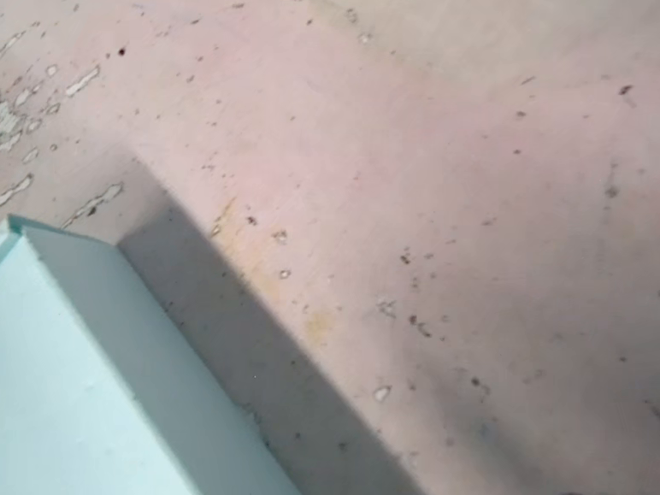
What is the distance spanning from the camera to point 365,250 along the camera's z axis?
6.68 inches

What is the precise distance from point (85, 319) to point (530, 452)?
11.6 centimetres

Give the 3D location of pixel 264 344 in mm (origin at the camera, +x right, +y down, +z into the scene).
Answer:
(-19, 27, 176)

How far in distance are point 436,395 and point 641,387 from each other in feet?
0.164

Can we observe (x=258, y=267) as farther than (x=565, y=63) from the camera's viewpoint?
Yes

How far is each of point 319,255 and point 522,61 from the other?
0.080 meters

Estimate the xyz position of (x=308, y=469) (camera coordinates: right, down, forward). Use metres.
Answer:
(-0.006, 0.057, 0.166)

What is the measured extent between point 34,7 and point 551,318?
223 mm

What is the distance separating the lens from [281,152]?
18.4 cm

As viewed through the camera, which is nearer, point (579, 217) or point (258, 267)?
point (579, 217)

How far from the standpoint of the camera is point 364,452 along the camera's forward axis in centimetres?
16.1

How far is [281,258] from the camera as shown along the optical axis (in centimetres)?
17.8

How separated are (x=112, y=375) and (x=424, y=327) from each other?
0.080 m

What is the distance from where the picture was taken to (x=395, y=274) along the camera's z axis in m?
0.166

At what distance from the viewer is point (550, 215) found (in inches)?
6.07

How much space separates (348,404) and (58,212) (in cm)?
12.4

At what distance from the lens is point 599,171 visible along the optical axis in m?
0.151

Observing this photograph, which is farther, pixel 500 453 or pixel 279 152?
pixel 279 152

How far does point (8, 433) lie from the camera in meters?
0.150

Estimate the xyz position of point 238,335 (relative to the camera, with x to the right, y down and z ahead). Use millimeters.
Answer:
(-27, 25, 179)

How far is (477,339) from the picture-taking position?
0.156 meters
